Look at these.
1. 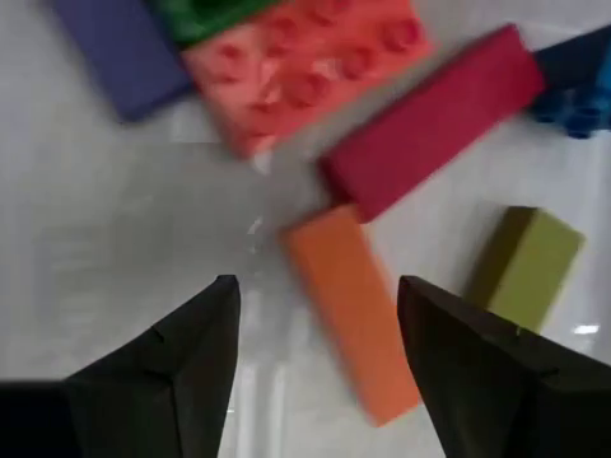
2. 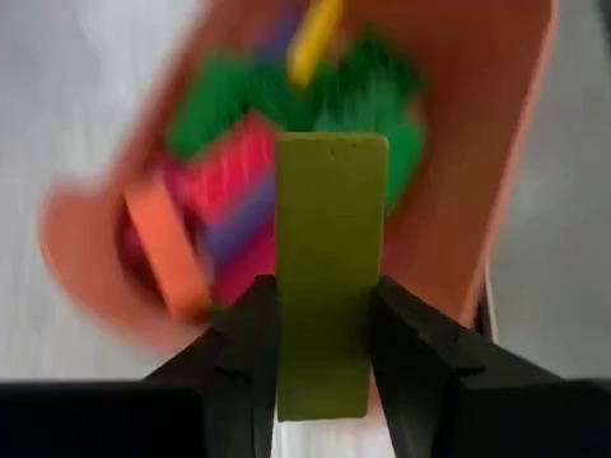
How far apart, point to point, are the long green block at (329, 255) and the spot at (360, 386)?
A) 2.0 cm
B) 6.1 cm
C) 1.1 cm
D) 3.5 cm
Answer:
D
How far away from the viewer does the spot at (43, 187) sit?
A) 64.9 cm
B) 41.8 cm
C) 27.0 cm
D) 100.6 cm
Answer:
C
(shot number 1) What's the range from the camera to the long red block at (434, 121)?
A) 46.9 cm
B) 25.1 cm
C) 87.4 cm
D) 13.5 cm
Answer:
D
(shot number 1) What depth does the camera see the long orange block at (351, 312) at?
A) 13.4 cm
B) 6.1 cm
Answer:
A
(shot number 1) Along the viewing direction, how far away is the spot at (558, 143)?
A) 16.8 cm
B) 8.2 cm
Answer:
A
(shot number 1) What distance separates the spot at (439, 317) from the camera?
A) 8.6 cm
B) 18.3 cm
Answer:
A
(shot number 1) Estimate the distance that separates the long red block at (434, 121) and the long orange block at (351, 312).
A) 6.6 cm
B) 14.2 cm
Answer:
A
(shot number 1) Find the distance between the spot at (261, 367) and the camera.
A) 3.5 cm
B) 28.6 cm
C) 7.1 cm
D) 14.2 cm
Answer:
D
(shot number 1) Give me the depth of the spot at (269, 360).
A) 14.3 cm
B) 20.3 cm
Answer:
A
